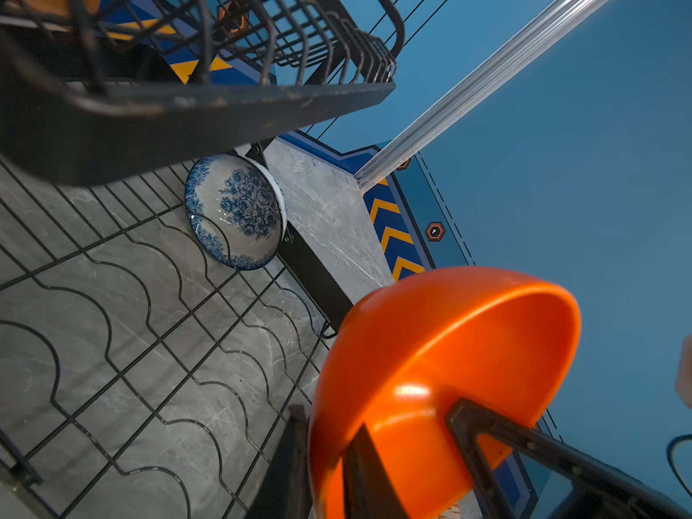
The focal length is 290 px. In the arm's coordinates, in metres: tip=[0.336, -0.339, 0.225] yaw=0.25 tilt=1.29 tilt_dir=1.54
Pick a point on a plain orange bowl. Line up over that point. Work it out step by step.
Plain orange bowl: at (513, 334)
Spot straight below the gripper: (116, 478)
Gap right in the picture ≈ 0.070 m
Gap up in the picture ≈ 0.036 m
Picture right, in the arm's axes = (cos(yaw), sin(yaw)) = (cos(0.25), sin(0.25)) = (0.969, 0.247)
Picture up, in the arm's axes = (-sin(yaw), cos(yaw)) = (-0.247, 0.969)
Move = gap right × picture right + gap up × picture up = 0.070 × (0.969, 0.247) + 0.036 × (-0.247, 0.969) = (0.059, 0.052) m
Target = tip + move = (0.336, -0.339) + (0.059, 0.052) = (0.395, -0.287) m
Length of the move = √(0.059² + 0.052²) = 0.079 m
Lined up to begin with (within 0.02 m)? 0.079 ≥ 0.02, so no
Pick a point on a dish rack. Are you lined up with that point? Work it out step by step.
Dish rack: at (60, 94)
Spot straight below the gripper: (116, 478)
Gap right in the picture ≈ -0.086 m
Gap up in the picture ≈ 0.017 m
Picture right, in the arm's axes = (cos(yaw), sin(yaw)) = (cos(0.25), sin(0.25)) = (0.969, 0.247)
Picture up, in the arm's axes = (-sin(yaw), cos(yaw)) = (-0.247, 0.969)
Move = gap right × picture right + gap up × picture up = -0.086 × (0.969, 0.247) + 0.017 × (-0.247, 0.969) = (-0.088, -0.005) m
Target = tip + move = (0.336, -0.339) + (-0.088, -0.005) = (0.248, -0.344) m
Length of the move = √((-0.088)² + (-0.005)²) = 0.088 m
Lined up (within 0.02 m)? 0.088 ≥ 0.02, so no
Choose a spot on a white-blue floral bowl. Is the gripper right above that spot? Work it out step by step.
White-blue floral bowl: at (236, 206)
Spot straight below the gripper: (116, 478)
Gap right in the picture ≈ 0.013 m
Gap up in the picture ≈ 0.244 m
Picture right, in the arm's axes = (cos(yaw), sin(yaw)) = (cos(0.25), sin(0.25)) = (0.969, 0.247)
Picture up, in the arm's axes = (-sin(yaw), cos(yaw)) = (-0.247, 0.969)
Move = gap right × picture right + gap up × picture up = 0.013 × (0.969, 0.247) + 0.244 × (-0.247, 0.969) = (-0.048, 0.240) m
Target = tip + move = (0.336, -0.339) + (-0.048, 0.240) = (0.288, -0.099) m
Length of the move = √((-0.048)² + 0.240²) = 0.245 m
Lined up (within 0.02 m)? 0.245 ≥ 0.02, so no
